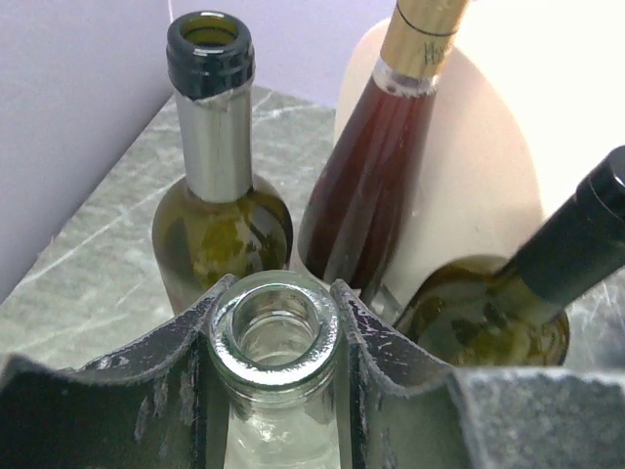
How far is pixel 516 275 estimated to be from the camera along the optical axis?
0.168 metres

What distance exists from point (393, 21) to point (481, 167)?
106mm

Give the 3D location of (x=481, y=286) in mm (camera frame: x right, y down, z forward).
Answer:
(75, 23, 188)

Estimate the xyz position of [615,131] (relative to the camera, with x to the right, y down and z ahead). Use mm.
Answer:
(167, -57, 234)

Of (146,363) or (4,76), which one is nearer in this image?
(146,363)

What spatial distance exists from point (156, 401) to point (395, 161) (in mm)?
189

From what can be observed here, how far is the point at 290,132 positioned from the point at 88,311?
31.2 centimetres

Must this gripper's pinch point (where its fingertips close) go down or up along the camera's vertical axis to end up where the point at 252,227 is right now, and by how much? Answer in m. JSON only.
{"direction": "up", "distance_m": 0.022}

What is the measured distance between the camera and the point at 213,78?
13.5cm

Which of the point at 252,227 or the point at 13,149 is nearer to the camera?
the point at 252,227

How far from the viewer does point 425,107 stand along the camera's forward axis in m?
0.206

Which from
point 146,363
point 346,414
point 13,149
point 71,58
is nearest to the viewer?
point 146,363

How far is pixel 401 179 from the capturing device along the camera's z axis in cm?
23.8

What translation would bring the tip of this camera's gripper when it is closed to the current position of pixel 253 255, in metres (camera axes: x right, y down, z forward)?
(-0.020, -0.008, 0.059)

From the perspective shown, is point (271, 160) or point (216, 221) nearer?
point (216, 221)

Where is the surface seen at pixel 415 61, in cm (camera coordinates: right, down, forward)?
(4.4, -7.5, 18.3)

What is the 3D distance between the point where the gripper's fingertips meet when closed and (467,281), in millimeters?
92

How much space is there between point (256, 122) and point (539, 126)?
0.385m

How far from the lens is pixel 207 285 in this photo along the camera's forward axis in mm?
207

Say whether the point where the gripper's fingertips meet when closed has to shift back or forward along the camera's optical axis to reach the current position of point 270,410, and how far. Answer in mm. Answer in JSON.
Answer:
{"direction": "back", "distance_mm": 44}

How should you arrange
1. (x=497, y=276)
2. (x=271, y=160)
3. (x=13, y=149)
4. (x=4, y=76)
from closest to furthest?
(x=497, y=276)
(x=4, y=76)
(x=13, y=149)
(x=271, y=160)

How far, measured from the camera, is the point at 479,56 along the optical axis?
231mm

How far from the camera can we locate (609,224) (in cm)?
12.7

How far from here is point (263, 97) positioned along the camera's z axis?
0.572 metres

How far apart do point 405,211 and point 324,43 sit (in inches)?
13.45

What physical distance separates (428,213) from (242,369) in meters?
0.233

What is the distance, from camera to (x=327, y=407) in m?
0.115
